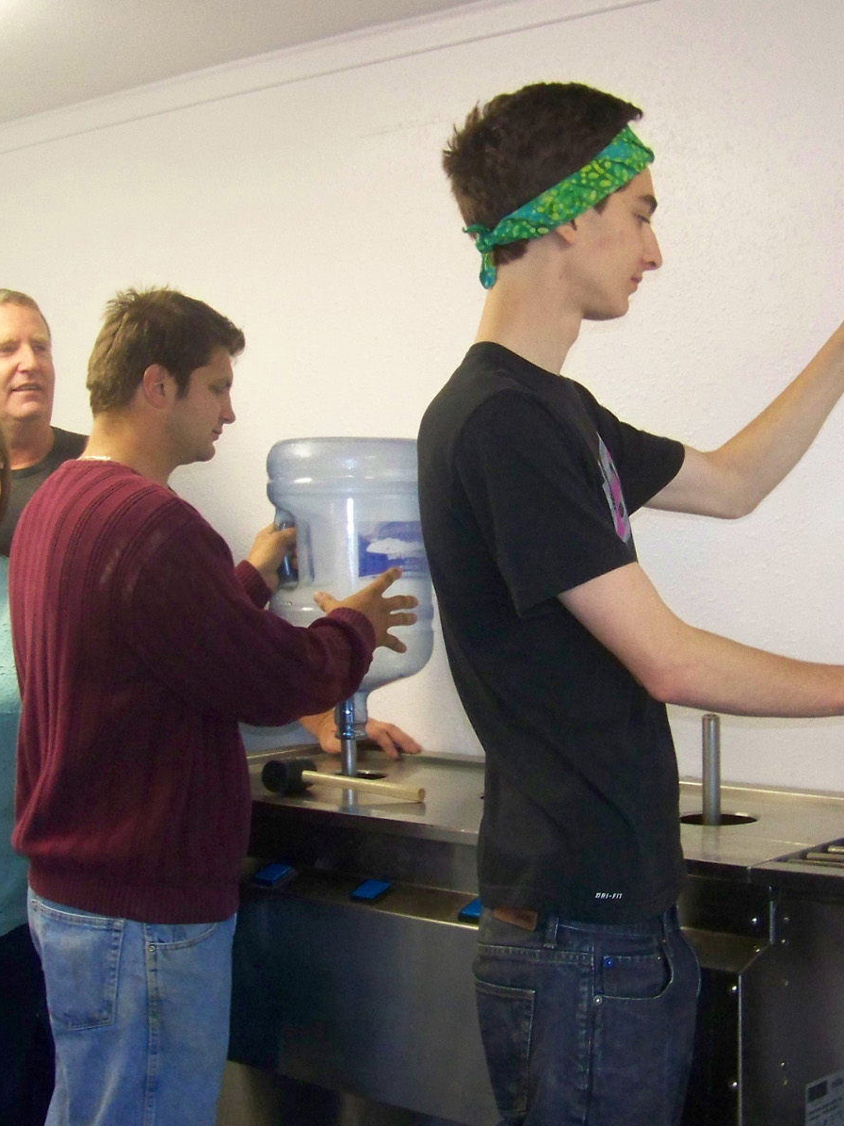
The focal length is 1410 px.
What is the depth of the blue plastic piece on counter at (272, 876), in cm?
205.7
